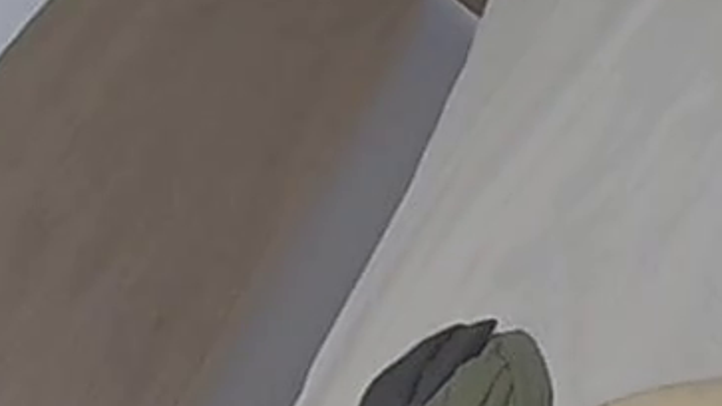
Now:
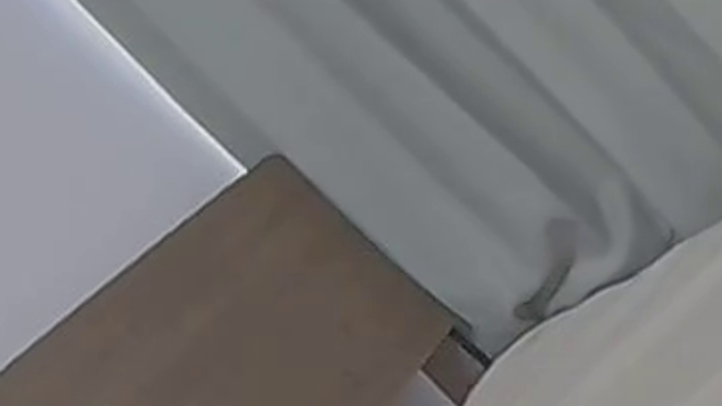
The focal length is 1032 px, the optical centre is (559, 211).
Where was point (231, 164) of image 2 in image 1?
out of view
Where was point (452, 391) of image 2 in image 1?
out of view
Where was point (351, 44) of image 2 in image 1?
out of view
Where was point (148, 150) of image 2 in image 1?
out of view
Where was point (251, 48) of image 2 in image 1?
out of view
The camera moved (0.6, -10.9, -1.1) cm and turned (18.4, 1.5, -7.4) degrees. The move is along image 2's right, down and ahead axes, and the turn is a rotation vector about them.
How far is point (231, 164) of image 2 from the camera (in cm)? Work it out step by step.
Match in image 1: out of view, so can't triangulate
Depth ≈ 158.3 cm
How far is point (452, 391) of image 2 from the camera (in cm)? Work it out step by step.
Match in image 1: out of view, so can't triangulate
Depth ≈ 156.2 cm
